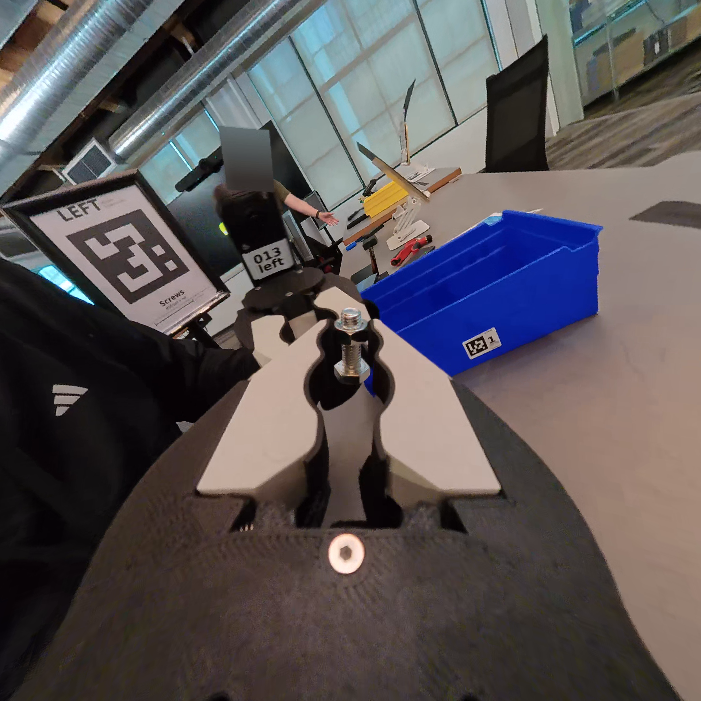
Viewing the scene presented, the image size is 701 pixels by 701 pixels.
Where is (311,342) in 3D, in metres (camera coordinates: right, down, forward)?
(-0.015, -0.003, 0.113)

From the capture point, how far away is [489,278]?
51.0 centimetres

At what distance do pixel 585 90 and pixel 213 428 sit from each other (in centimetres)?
602.6

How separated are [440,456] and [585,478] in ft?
0.760

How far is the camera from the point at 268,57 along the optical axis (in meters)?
3.971

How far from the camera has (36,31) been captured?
2491 mm

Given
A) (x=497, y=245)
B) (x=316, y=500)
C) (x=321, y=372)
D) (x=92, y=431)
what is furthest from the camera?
(x=497, y=245)

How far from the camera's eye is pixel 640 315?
0.308 m

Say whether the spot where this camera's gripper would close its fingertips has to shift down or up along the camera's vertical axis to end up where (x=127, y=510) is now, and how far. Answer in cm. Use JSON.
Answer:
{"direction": "down", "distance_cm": 4.7}

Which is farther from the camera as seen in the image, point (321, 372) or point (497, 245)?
point (497, 245)

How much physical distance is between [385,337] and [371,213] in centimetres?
199.7

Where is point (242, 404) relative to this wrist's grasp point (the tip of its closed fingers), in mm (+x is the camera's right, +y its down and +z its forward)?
(-32, 30, -68)

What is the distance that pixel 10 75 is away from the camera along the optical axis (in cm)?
259.6

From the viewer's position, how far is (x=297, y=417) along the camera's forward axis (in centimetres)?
8.0

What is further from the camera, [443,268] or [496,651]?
[443,268]

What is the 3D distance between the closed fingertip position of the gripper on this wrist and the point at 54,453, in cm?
29.0

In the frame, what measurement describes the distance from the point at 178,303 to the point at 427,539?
75.9 cm

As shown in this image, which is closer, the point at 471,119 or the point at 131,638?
the point at 131,638

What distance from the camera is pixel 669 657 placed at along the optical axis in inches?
5.79

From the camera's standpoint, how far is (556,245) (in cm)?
36.7

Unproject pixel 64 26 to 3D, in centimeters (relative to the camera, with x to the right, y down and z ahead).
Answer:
(-217.2, -246.7, 223.6)

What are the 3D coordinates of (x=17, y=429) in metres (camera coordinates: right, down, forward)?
(-0.271, 0.064, 0.240)

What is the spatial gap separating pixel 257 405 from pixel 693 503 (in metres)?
0.273

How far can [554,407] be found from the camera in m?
0.281

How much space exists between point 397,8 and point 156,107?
10.778ft

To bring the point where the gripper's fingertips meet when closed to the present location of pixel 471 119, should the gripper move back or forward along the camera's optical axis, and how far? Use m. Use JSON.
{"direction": "forward", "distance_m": 4.035}

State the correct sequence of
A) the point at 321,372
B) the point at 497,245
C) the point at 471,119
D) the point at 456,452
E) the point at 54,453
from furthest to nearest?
the point at 471,119, the point at 497,245, the point at 54,453, the point at 321,372, the point at 456,452
